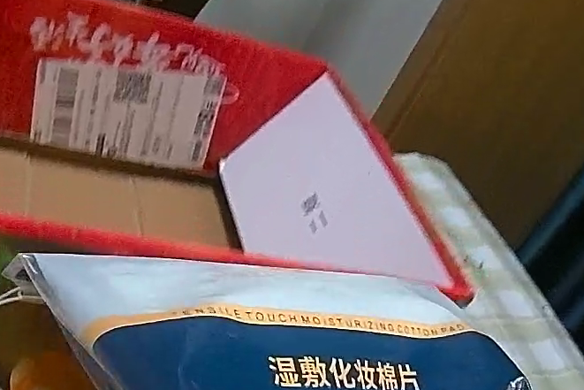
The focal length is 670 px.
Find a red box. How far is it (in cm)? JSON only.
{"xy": [101, 212], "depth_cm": 44.2}
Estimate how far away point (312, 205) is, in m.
0.42
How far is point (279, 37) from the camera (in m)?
1.38
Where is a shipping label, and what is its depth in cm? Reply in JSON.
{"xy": [127, 106], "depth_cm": 44.6}
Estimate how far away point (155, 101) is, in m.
0.45
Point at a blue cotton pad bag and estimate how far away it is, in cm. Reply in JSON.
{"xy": [313, 371], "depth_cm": 16.4}
